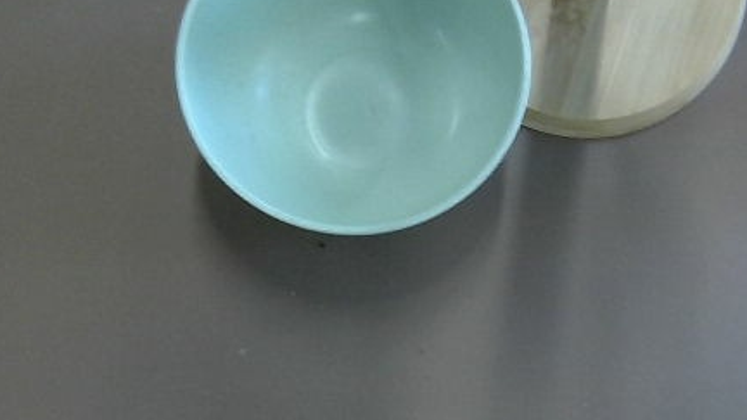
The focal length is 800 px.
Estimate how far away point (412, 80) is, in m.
0.395
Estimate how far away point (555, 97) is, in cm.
40.2
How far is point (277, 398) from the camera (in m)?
0.380
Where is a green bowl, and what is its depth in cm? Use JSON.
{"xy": [353, 68], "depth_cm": 39.6}
